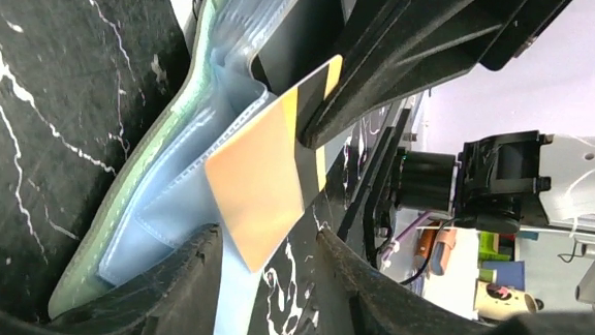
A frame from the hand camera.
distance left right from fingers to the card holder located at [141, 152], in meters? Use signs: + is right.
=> -0.032
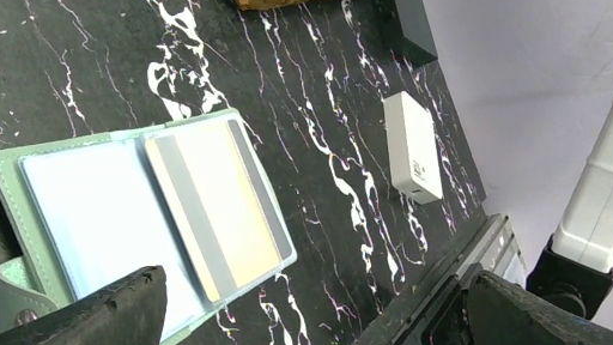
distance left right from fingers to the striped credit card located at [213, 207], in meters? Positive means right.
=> -0.055
